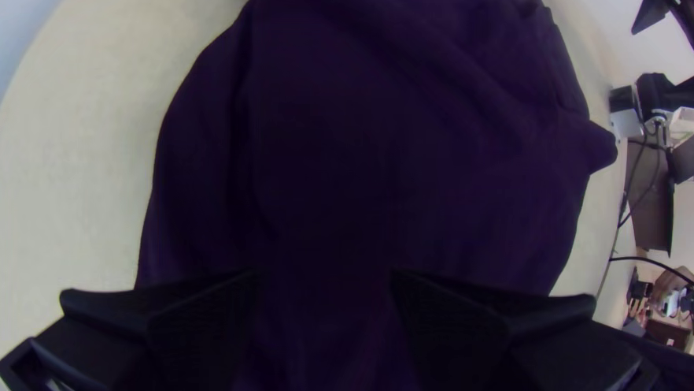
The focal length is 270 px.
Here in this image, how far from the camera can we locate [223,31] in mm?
144

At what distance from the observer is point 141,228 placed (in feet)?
0.434

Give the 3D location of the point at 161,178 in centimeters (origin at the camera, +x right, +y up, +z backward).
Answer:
(-10.1, 1.0, -12.4)

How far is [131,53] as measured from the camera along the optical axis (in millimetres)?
127

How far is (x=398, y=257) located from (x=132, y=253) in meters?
0.170

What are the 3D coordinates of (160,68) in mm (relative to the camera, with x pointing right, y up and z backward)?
(-121, 86, -134)

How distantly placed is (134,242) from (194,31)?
5.74 inches

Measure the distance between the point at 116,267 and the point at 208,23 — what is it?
177mm

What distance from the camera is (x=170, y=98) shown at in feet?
0.449

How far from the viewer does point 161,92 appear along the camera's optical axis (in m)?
0.135

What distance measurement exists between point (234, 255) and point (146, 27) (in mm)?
179

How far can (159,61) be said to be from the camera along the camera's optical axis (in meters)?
0.134

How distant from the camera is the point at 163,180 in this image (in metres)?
0.125

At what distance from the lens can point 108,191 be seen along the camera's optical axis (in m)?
0.126

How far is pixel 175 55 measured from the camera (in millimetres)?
137

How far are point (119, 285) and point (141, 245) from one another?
39 millimetres

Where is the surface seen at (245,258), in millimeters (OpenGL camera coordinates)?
(-58, -35, -144)
